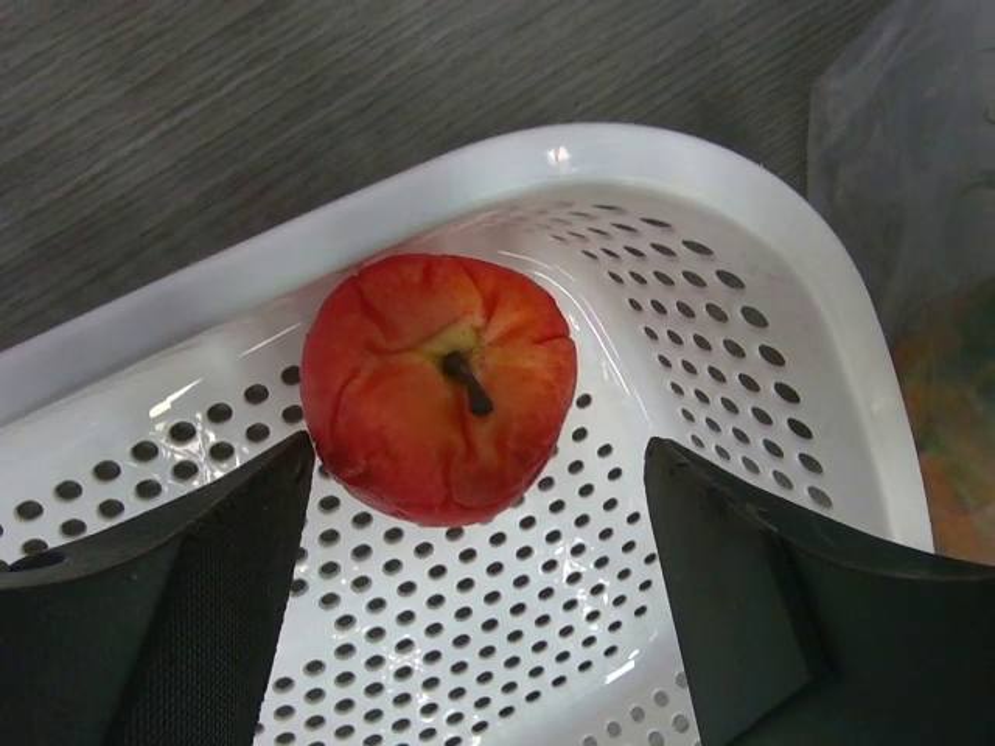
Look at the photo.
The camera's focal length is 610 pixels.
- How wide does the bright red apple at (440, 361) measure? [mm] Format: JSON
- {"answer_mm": 57}
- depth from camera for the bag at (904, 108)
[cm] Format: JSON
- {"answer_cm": 19.7}
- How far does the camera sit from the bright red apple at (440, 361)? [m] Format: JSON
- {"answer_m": 0.125}
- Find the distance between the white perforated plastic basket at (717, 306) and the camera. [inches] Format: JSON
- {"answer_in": 5.8}
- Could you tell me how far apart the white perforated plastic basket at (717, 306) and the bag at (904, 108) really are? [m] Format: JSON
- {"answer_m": 0.117}
